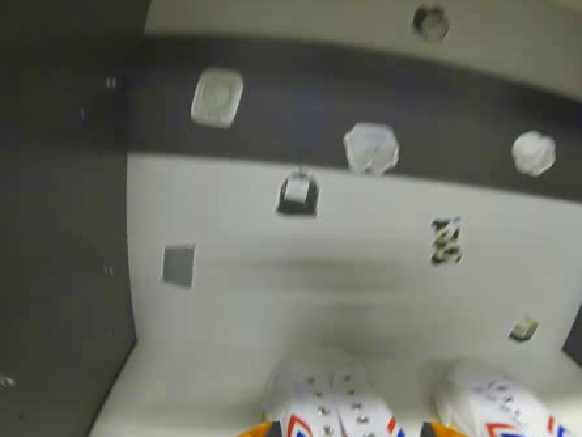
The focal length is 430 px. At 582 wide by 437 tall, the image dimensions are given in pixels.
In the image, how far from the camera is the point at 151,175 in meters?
0.33

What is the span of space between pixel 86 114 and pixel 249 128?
0.13 m

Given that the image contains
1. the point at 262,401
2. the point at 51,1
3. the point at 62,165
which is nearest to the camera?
the point at 51,1

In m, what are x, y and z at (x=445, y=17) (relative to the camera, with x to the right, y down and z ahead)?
(0.117, -0.189, 0.287)

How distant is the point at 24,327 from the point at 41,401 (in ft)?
0.17

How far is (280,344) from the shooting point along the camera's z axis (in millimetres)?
381

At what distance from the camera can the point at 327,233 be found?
34.8 centimetres

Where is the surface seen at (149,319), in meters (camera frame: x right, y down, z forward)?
(-0.137, 0.106, 0.373)

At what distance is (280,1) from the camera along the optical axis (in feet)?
0.94

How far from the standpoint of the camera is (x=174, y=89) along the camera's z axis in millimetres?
307

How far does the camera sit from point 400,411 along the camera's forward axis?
11.78 inches

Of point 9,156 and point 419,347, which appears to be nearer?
point 9,156

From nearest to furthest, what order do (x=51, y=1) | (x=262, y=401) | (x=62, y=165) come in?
(x=51, y=1) < (x=62, y=165) < (x=262, y=401)

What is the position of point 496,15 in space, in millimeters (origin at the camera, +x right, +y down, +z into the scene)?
(164, -201, 284)

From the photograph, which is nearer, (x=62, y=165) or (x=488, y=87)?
(x=62, y=165)

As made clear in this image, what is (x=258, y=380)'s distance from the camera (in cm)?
33.3

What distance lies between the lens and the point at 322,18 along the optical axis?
29.0cm

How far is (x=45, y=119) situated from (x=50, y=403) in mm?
182

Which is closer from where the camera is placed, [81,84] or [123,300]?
[81,84]

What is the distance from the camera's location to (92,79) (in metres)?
0.23

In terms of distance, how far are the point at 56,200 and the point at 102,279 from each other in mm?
101

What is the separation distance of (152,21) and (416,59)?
8.40 inches

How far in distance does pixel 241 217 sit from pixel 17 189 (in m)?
0.19
